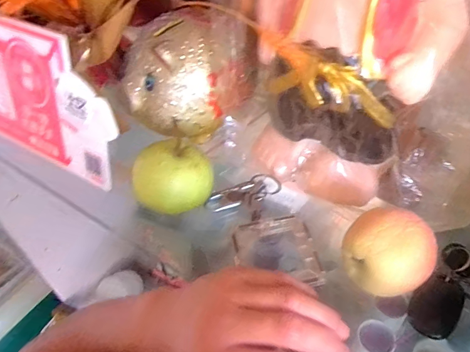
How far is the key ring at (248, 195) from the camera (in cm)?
38.2
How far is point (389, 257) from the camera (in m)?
0.261
